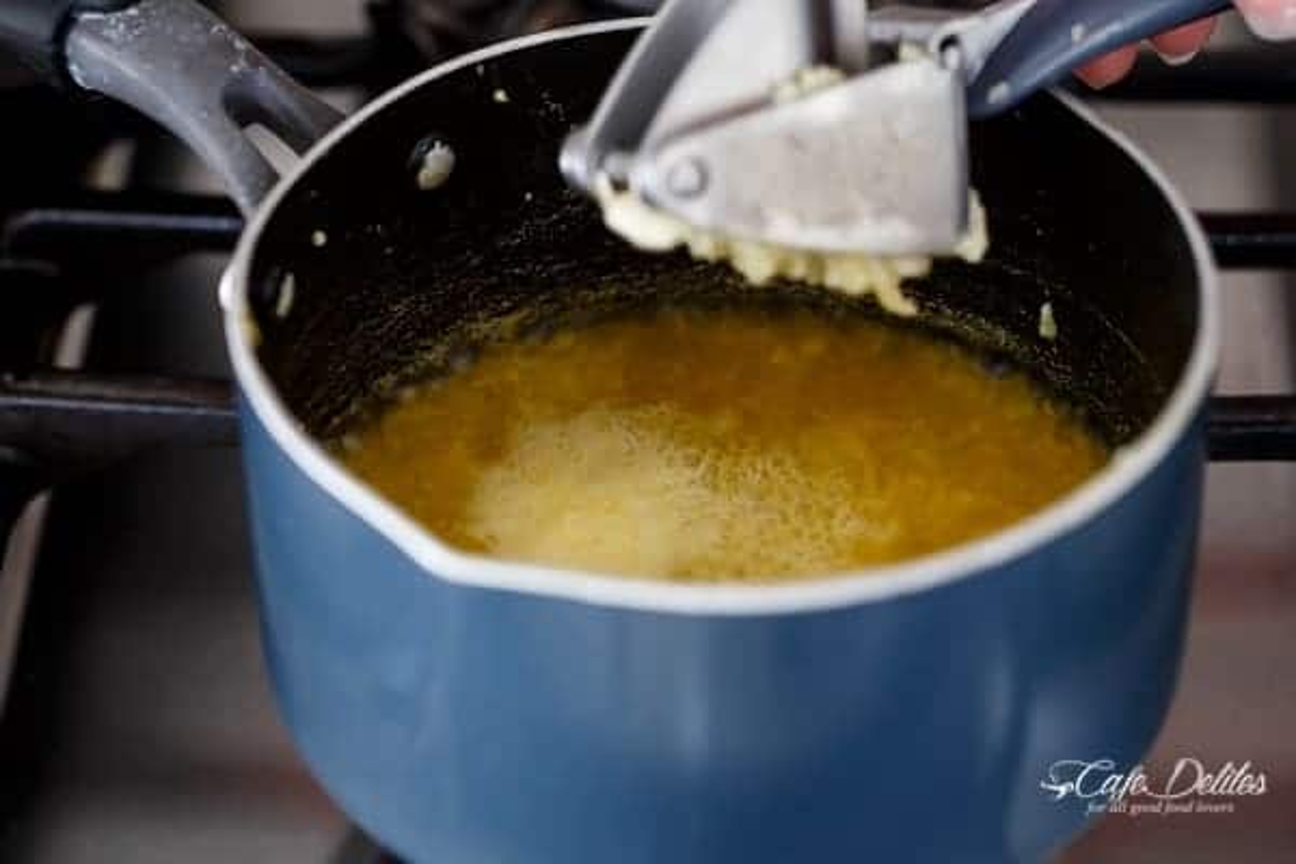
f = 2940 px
Measure the saucepan interior at pixel [560, 249] for me, longest side. (in metres) -> Probably 0.155 m.
What's the camera depth reading for the saucepan interior at pixel [560, 249] (metres)? -> 0.526 m.
